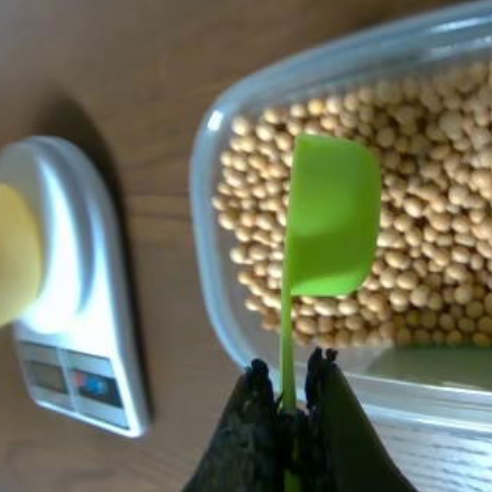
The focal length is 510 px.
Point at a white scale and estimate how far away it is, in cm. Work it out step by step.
Pixel: (74, 333)
Opposite edges: (44, 136), (88, 422)
Span in the image = sqrt((88 - 44)^2 + (422 - 136)^2) = 289 px
True span: about 21.8 cm
Distance from the camera = focal length * true span / span in the image = 510 * 21.8 / 289 = 38.5 cm
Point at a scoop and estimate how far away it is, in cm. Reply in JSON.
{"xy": [335, 191], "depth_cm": 12.5}
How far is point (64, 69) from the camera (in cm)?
38.1
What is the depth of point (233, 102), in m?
0.184
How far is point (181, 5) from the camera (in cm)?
29.8
